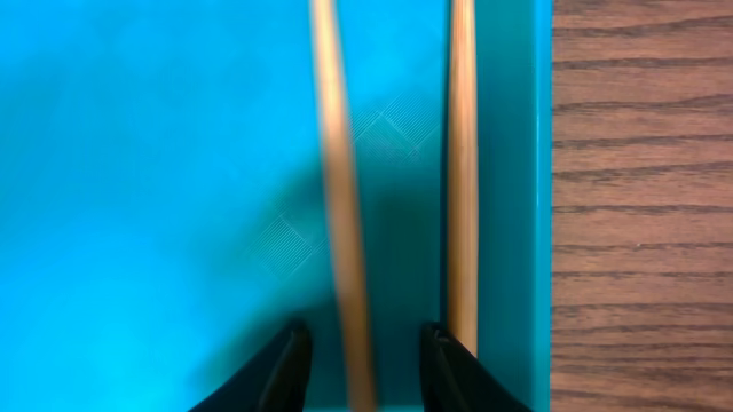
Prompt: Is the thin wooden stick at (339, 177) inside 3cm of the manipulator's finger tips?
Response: no

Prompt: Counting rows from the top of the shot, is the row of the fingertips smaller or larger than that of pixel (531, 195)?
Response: larger

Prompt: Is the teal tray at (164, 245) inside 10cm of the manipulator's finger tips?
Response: yes

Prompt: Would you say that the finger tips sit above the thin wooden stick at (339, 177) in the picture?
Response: no

